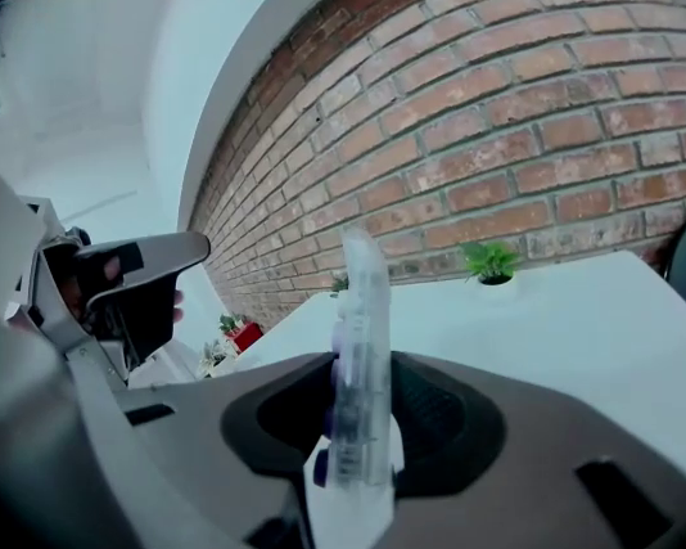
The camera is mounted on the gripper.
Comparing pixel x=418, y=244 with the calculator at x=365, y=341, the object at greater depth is pixel x=418, y=244.
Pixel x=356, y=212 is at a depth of 16.6 in.
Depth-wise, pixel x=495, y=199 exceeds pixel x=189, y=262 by 4.3 in.
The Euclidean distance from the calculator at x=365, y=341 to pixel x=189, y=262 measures 5.8 in.
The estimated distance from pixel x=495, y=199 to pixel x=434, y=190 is 4.1 in.
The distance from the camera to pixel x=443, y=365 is 3.2 in.
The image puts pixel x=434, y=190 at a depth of 11.8 in.
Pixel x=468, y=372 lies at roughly 2.8 in from the camera.
